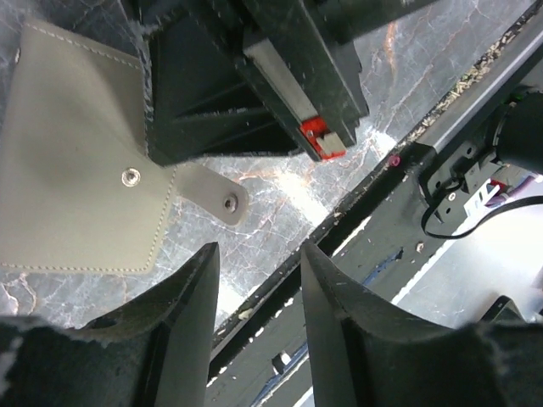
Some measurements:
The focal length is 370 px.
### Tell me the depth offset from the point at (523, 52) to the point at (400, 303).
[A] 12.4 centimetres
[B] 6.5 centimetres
[B] 6.5 centimetres

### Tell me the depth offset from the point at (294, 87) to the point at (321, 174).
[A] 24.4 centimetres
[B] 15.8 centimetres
[B] 15.8 centimetres

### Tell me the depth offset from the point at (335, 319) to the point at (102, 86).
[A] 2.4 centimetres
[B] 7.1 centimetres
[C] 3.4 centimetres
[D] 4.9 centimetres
[B] 7.1 centimetres

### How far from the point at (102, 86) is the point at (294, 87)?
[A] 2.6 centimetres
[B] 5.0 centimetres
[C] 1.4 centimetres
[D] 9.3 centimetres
[D] 9.3 centimetres

